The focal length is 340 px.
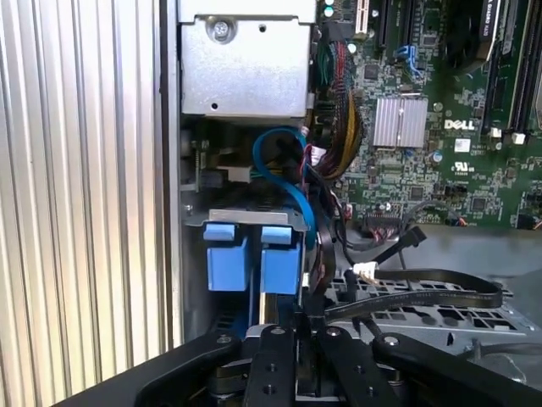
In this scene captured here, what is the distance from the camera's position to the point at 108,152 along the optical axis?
344 millimetres

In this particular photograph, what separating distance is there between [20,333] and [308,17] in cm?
45.6

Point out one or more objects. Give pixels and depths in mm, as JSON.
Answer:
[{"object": "disk", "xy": [267, 309], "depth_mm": 202}]

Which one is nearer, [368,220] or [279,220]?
[279,220]

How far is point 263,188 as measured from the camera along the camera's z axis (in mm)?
248

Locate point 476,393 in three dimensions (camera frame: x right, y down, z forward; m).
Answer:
(0.050, 0.045, 0.081)

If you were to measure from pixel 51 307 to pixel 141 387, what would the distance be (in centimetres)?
37.5

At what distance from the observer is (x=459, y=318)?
0.266 meters

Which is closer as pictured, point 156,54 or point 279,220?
point 279,220

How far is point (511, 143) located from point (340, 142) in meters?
0.175

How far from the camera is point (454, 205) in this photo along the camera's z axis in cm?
31.0

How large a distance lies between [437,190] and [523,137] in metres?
0.078

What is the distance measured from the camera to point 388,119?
29.2 cm

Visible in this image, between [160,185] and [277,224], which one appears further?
[160,185]

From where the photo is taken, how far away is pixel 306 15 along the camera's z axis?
0.508ft

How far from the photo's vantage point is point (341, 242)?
31.4cm

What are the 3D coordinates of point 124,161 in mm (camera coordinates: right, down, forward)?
(-152, -47, 344)

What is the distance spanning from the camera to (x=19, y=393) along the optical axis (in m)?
0.405
